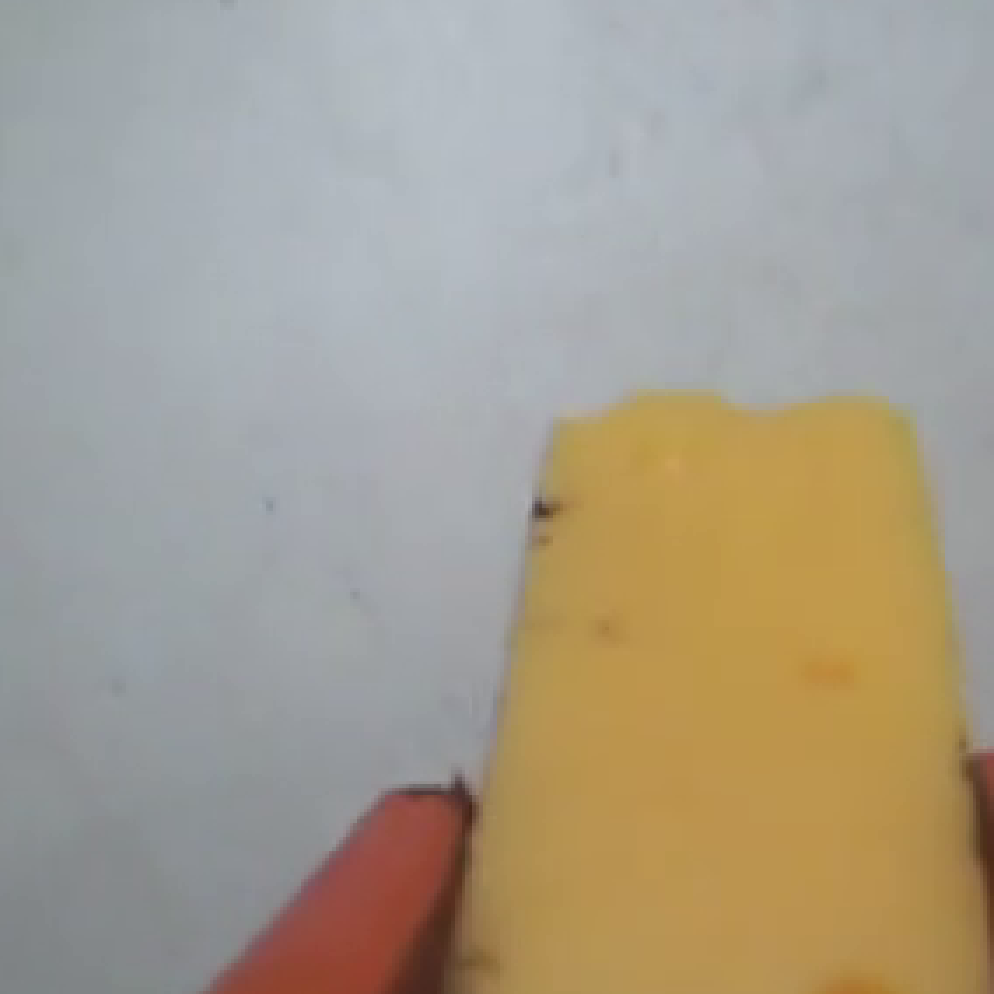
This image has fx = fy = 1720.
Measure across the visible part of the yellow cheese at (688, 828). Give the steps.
Physical span: about 3.1 cm
Endpoints: (479, 824), (976, 835)
Span in the image = sqrt((976 - 479)^2 + (835 - 824)^2) = 497 px
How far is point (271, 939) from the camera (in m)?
0.095
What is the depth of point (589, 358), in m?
0.259
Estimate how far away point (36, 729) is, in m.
0.241
